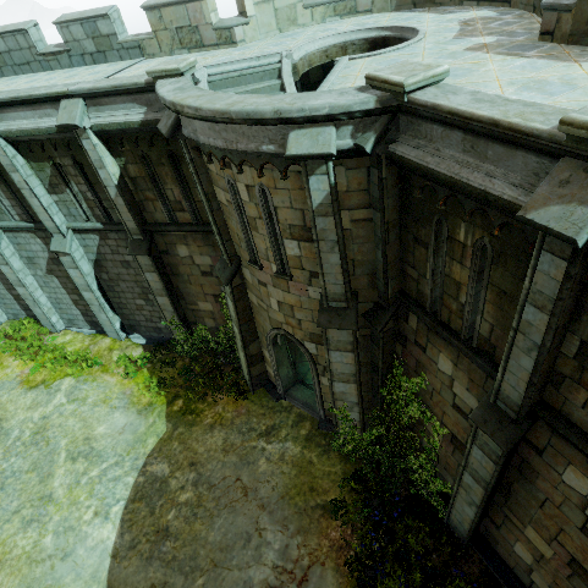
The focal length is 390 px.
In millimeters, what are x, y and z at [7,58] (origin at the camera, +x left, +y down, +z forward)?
(10734, -8897, 15141)

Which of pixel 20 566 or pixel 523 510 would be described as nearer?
pixel 523 510

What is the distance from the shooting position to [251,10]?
40.3 ft

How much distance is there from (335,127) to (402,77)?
4.30 feet

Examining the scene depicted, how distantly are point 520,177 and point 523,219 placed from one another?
94 centimetres

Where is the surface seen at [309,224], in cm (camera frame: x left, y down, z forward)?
(-36, -152, 850)

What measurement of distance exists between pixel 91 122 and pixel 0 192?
6.39m

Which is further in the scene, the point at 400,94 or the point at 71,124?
the point at 71,124

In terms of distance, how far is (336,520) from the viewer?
36.7 ft

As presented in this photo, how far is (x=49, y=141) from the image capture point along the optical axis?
12.7 m

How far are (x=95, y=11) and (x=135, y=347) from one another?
12.8 meters

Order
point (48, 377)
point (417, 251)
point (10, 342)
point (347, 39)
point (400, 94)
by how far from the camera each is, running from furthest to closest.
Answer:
point (10, 342), point (48, 377), point (347, 39), point (417, 251), point (400, 94)

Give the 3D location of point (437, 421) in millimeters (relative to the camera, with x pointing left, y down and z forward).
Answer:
(-3703, 3272, 9963)

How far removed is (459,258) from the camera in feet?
22.6

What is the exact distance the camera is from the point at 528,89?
560cm

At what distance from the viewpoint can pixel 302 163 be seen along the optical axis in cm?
716

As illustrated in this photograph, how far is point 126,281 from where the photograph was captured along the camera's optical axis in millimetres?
16302

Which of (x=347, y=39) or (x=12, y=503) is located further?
(x=12, y=503)

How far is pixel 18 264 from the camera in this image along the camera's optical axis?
57.1 feet

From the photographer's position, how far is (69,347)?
18.2 m

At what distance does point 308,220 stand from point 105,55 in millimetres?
11144

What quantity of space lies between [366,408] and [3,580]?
1130cm

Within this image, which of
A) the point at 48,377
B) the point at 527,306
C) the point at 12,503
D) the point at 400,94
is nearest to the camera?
the point at 527,306
